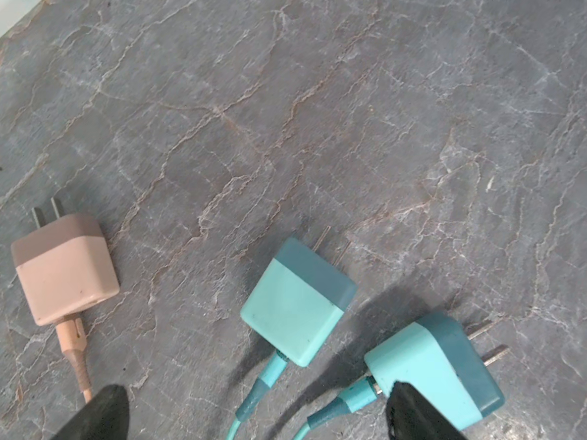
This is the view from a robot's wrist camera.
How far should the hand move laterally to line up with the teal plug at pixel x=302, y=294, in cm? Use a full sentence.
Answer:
The left/right gap between the gripper fingers and the teal plug at pixel x=302, y=294 measures 2.2 centimetres to the right.
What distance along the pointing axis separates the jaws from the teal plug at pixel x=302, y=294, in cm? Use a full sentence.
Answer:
Projected onto the approach axis, the distance from the fingertips to the teal plug at pixel x=302, y=294 comes to 6.6 centimetres.
